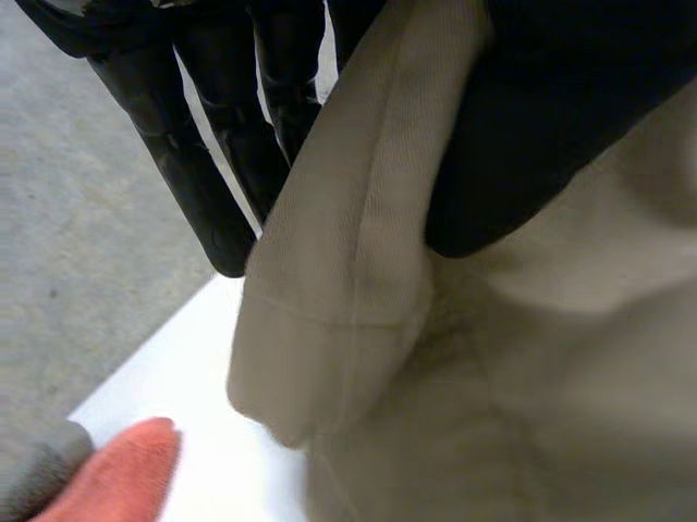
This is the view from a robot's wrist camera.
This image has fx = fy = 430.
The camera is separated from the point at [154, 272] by 479 mm.
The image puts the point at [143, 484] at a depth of 199 mm.
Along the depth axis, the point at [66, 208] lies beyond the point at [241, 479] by 252 mm.
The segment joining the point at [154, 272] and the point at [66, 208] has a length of 106 mm.
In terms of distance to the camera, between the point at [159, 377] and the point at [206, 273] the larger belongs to the point at [206, 273].
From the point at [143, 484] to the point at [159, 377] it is 158 mm.
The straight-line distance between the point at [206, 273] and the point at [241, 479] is 364 mm.
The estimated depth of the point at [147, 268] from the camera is 475 mm.
